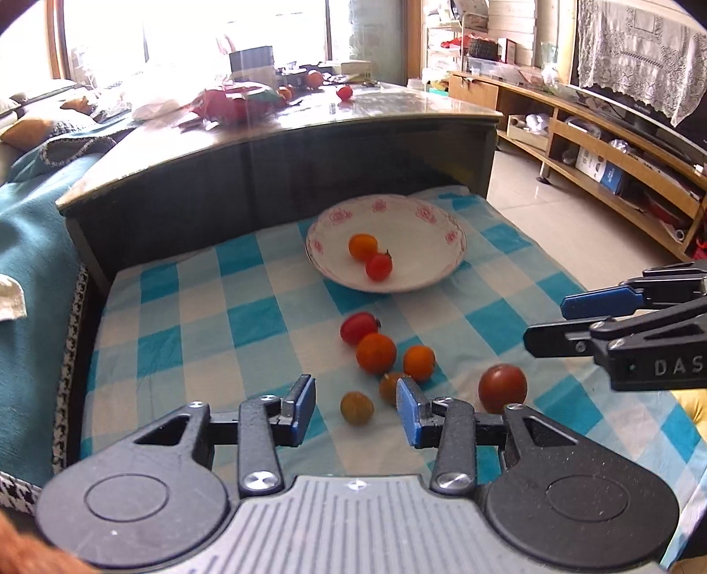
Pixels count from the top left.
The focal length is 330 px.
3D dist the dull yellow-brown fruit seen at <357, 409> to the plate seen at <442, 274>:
163 mm
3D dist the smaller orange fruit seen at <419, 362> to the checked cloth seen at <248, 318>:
177 mm
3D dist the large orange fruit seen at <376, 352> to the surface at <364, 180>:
263 mm
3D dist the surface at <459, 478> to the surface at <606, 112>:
1677 mm
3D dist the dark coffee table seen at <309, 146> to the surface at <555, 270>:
338 mm
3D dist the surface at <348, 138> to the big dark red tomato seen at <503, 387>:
327 mm
